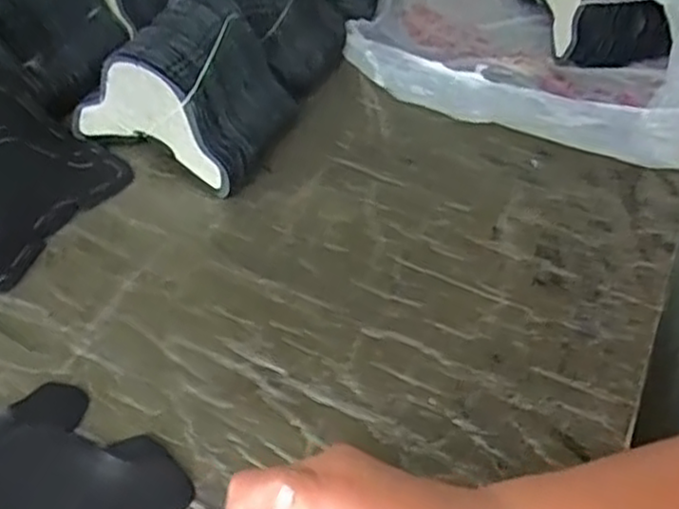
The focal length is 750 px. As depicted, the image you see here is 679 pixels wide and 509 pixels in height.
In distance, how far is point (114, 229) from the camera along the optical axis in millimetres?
495

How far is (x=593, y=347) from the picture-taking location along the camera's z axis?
46.7cm

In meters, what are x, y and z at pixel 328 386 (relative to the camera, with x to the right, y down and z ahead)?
(-0.008, 0.075, 0.428)

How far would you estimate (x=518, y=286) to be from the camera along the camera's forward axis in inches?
19.51

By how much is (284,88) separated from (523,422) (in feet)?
0.974

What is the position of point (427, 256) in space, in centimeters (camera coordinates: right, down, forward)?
(5.7, 0.2, 50.7)

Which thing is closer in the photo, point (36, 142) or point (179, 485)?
point (179, 485)

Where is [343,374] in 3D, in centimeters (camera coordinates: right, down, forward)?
(0.1, 7.0, 43.6)

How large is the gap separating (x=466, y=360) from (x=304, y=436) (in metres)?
0.111

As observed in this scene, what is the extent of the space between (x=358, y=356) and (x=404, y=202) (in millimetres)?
136

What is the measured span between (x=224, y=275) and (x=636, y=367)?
0.839 ft

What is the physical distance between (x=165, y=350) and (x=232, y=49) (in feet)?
0.713

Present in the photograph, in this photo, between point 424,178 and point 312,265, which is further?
point 424,178

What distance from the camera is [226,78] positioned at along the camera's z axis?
1.682ft

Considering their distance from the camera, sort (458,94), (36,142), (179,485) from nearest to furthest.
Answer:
(179,485)
(36,142)
(458,94)

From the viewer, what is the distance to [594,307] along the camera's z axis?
1.608 ft

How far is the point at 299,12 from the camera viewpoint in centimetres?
58.3

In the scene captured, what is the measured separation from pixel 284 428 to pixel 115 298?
13.6 cm

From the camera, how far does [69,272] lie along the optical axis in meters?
0.463

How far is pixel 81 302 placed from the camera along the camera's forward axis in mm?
449

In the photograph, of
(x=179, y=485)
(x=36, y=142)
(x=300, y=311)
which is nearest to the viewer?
(x=179, y=485)

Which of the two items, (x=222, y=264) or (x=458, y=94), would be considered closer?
(x=222, y=264)

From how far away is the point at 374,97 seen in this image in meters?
0.607
